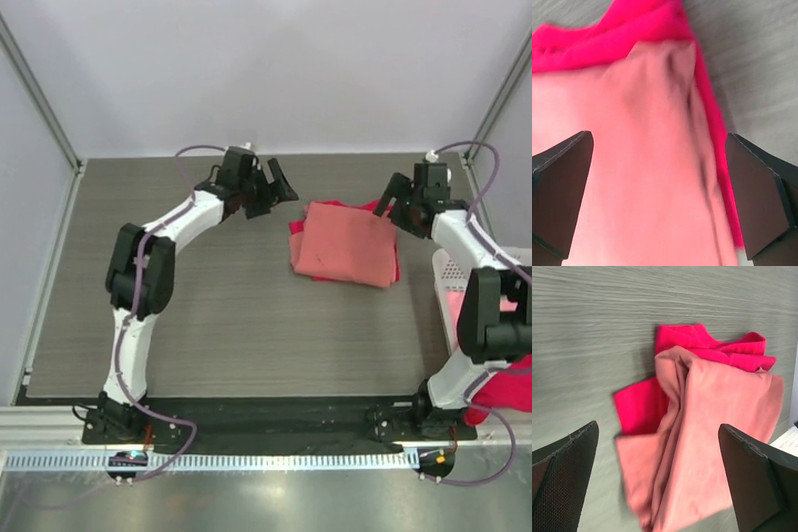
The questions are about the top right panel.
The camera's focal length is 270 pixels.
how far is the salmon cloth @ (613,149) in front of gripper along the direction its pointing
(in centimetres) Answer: About 2.6 centimetres, forward only.
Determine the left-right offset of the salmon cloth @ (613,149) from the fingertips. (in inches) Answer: Probably 1.4 inches left.
